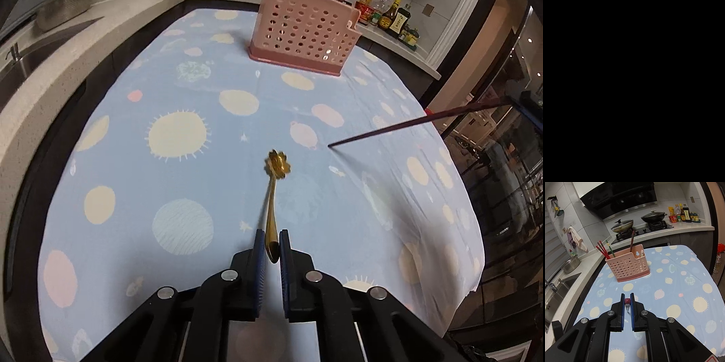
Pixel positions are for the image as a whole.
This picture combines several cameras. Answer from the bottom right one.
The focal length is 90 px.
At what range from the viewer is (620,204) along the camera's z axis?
3.011 feet

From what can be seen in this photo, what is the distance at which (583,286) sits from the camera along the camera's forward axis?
1.642 ft

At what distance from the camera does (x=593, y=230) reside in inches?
36.30

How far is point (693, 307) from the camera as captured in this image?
228 millimetres

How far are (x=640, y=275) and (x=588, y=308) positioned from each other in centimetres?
32.1

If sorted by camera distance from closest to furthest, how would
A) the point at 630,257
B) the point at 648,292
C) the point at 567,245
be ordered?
the point at 648,292, the point at 630,257, the point at 567,245

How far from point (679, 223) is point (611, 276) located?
3.450 feet

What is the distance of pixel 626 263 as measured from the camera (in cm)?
39.2

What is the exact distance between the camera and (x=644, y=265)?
0.411 metres

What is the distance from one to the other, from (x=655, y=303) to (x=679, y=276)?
16.5cm

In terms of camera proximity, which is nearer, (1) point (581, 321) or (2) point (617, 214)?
(1) point (581, 321)

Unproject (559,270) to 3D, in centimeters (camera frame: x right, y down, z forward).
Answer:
(-95.5, -3.0, 78.2)

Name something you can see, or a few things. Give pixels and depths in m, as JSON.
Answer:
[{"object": "pink holder", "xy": [628, 266], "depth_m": 0.403}, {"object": "tabletop", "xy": [675, 267], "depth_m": 0.404}, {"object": "sink", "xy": [556, 295], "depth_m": 0.575}]

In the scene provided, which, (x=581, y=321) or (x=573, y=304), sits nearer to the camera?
(x=581, y=321)

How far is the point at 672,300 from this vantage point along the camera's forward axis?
0.282 m

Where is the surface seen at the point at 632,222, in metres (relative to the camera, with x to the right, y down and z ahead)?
(-0.014, -0.642, 0.969)

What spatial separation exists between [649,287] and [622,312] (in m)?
0.294

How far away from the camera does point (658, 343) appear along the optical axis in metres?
0.042
